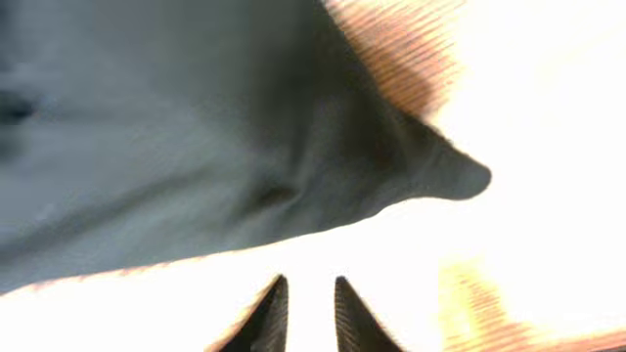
[INFO] sideways and up-down end effector shift to the dark fabric at (213, 140): Left by 2 in, up by 1 in.
